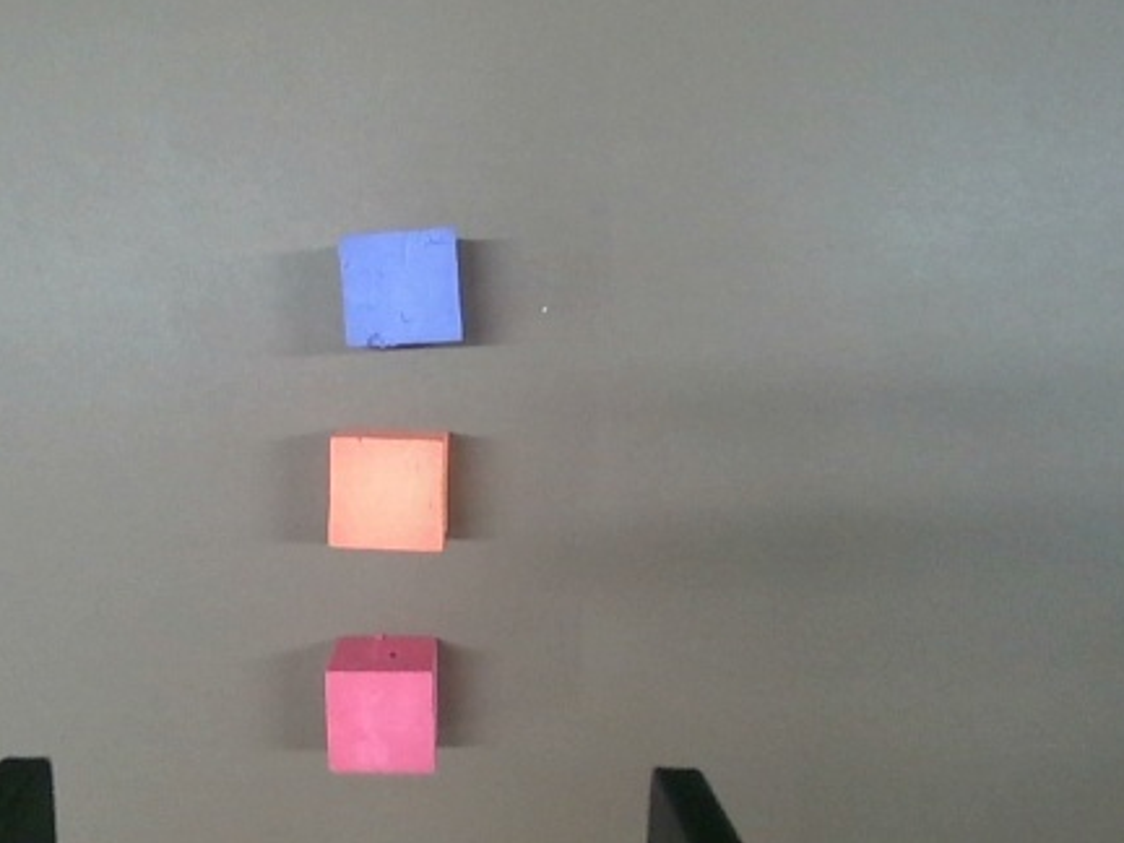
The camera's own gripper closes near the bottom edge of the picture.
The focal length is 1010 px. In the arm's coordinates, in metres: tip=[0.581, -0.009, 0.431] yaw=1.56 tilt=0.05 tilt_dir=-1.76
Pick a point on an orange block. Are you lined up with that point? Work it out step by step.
Orange block: at (388, 477)
Where the gripper would land: (431, 502)
Gap right in the picture ≈ -0.023 m
Gap up in the picture ≈ 0.014 m
Picture right, in the arm's axes = (cos(yaw), sin(yaw)) = (cos(1.56), sin(1.56)) = (0.011, 1.000)
Picture up, in the arm's axes = (-sin(yaw), cos(yaw)) = (-1.000, 0.011)
Move = gap right × picture right + gap up × picture up = -0.023 × (0.011, 1.000) + 0.014 × (-1.000, 0.011) = (-0.014, -0.023) m
Target = tip + move = (0.581, -0.009) + (-0.014, -0.023) = (0.567, -0.032) m
Length of the move = √((-0.014)² + (-0.023)²) = 0.027 m
Lined up (within 0.02 m)? 0.027 ≥ 0.02, so no
